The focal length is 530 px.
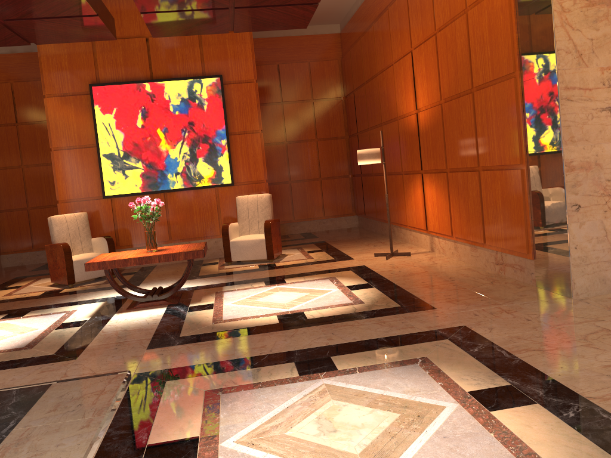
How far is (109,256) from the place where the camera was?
18.4 ft

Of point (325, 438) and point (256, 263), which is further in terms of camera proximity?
point (256, 263)

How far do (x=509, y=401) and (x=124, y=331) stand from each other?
127 inches

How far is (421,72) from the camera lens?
262 inches

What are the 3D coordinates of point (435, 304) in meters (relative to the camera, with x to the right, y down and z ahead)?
(1.09, 0.81, 4.42)

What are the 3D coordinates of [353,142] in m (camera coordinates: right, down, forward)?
(0.95, -1.29, 10.50)

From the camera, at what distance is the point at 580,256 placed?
4.17m

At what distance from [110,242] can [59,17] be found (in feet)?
9.94

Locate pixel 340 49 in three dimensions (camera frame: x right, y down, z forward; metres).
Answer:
(0.71, -3.24, 10.80)

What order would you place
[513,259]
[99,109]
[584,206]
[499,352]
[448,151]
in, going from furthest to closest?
[99,109] > [448,151] > [513,259] > [584,206] > [499,352]

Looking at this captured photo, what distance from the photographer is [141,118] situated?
8.11m

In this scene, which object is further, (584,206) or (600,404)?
(584,206)

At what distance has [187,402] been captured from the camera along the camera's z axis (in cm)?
292

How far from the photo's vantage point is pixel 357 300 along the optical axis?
483cm

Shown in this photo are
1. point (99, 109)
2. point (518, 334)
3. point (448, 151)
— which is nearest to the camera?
point (518, 334)

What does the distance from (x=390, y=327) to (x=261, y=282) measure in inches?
95.9

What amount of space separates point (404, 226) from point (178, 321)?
4.28 metres

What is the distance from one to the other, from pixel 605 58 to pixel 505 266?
207 cm

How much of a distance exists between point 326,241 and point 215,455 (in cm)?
697

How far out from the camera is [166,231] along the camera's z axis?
8.29 meters

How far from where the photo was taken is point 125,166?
8.10 m

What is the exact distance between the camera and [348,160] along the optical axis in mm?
10927

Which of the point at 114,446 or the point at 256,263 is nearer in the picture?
the point at 114,446
